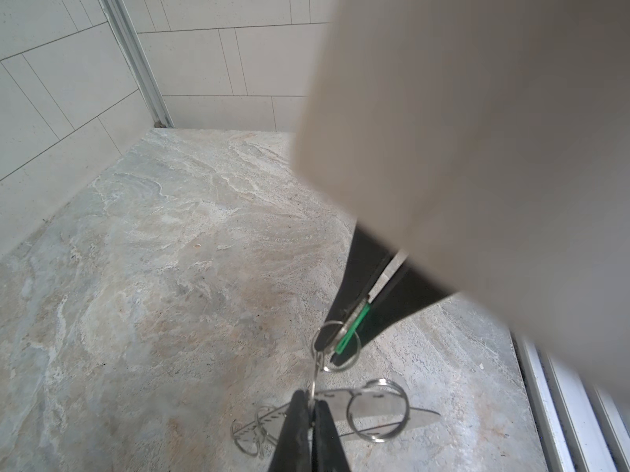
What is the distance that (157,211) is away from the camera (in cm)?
45.0

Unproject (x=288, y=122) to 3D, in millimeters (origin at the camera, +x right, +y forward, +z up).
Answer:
(-69, 673, 262)

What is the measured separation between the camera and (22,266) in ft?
1.250

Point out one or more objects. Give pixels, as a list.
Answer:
- flat grey slotted metal keyring (374, 406)

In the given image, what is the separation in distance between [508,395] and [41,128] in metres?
0.775

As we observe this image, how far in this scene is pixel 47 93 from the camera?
0.466 m

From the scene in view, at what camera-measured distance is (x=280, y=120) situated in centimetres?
67.5

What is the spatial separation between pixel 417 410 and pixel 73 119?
72.9 centimetres

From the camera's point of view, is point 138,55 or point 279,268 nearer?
point 279,268

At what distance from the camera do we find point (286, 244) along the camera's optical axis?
38.6cm

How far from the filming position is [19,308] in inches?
13.00

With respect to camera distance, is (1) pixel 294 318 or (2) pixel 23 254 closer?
(1) pixel 294 318

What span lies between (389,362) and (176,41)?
73.0 cm

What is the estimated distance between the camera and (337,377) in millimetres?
262

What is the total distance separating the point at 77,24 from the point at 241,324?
0.639 metres

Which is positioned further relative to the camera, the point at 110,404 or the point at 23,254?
the point at 23,254

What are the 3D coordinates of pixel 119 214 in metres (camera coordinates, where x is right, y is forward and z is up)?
(-0.344, 0.450, 0.035)

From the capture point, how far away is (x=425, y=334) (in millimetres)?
290
